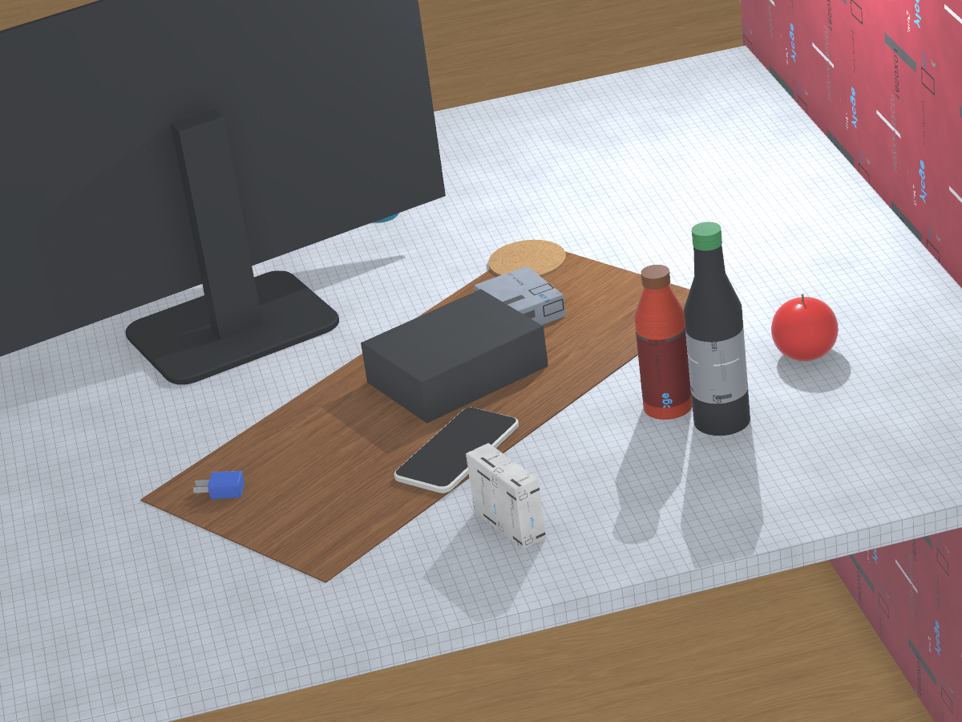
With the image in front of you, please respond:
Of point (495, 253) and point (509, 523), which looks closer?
point (509, 523)

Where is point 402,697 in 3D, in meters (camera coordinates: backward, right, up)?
(-3.498, -0.110, -0.469)

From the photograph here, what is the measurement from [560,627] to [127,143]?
113.6 cm

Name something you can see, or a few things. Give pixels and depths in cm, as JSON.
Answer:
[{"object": "phone", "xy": [452, 448], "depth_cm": 266.0}]

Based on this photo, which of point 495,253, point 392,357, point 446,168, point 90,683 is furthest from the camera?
point 446,168

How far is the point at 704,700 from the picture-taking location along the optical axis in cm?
341.3

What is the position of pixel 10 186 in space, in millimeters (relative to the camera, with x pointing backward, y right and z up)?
(-2739, -514, 191)

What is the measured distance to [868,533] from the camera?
246.8cm

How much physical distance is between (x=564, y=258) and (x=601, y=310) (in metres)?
0.13

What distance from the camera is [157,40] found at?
108.49 inches

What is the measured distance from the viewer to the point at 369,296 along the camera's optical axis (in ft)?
9.81

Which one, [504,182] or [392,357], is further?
[504,182]

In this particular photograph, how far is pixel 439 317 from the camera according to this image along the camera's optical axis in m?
2.81

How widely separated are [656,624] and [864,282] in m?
0.86

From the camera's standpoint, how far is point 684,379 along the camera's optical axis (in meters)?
2.66

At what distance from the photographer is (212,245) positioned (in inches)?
112.74

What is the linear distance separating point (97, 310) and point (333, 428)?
12.86 inches

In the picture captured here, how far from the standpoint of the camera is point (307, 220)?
9.662 feet
